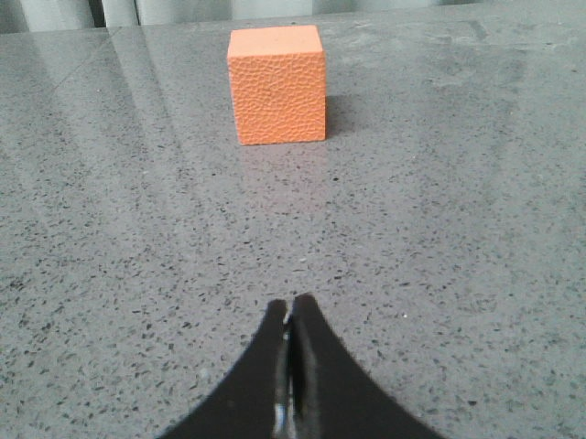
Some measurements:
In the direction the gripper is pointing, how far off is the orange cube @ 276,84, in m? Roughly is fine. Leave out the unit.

0.19

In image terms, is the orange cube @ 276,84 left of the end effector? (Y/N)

Y.

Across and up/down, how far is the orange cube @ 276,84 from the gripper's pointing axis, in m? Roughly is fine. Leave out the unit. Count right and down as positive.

-0.01, -0.04

